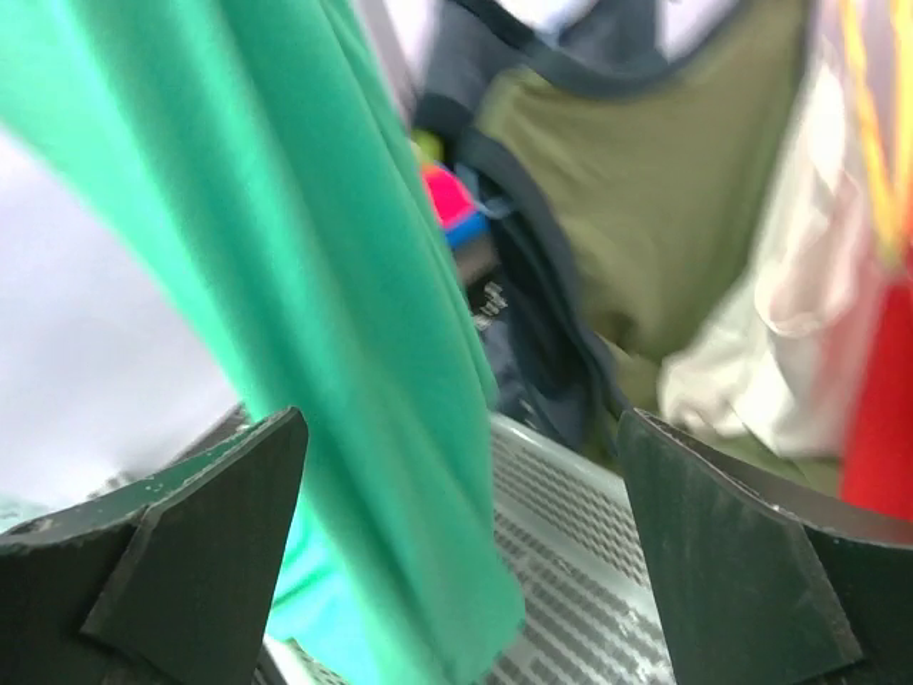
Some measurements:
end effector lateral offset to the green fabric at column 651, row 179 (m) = 0.122 right
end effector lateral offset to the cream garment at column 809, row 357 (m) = 0.206 right
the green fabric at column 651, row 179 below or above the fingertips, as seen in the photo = above
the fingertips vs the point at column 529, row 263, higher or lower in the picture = lower
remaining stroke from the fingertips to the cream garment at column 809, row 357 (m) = 0.123
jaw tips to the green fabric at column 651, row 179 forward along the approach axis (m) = 0.227
